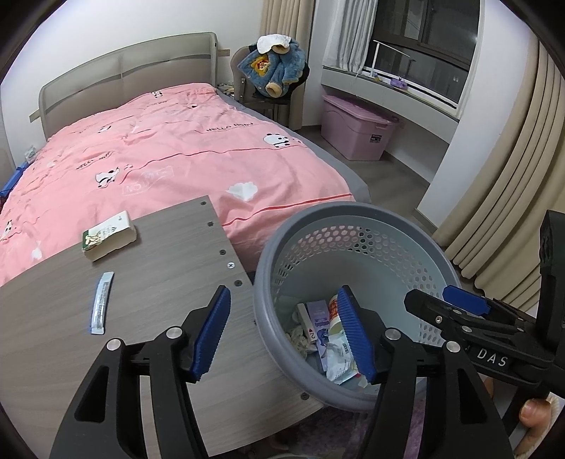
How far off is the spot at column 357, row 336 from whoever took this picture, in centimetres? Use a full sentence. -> The camera is separated from the spot at column 357, row 336 by 8.5 cm.
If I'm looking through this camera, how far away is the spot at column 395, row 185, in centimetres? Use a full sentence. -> From where the picture was taken, the spot at column 395, row 185 is about 161.8 cm away.
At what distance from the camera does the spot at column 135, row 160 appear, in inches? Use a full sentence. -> From the lens, the spot at column 135, row 160 is about 18.3 in away.
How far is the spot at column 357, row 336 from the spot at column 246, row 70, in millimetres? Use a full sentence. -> The distance separating the spot at column 357, row 336 and the spot at column 246, row 70 is roughly 1602 mm.
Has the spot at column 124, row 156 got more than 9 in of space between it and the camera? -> yes
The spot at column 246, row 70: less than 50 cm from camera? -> no
